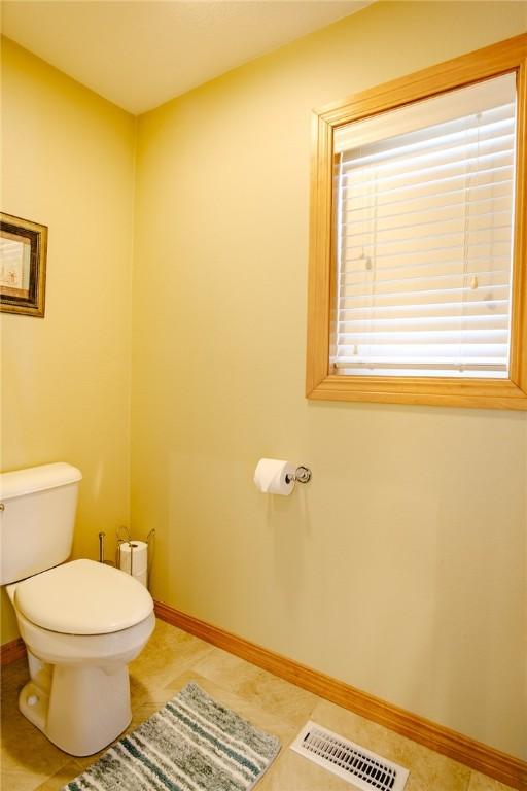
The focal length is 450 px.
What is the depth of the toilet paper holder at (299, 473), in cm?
170.4
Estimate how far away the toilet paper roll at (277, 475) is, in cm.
166.5
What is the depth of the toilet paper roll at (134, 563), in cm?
207.4
